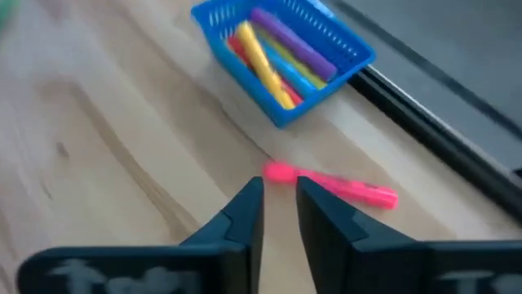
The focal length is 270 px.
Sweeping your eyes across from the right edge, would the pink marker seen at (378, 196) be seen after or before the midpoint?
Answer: before
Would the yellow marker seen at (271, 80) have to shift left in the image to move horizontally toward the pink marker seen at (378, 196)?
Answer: no
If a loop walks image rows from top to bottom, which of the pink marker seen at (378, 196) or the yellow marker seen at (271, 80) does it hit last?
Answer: the pink marker
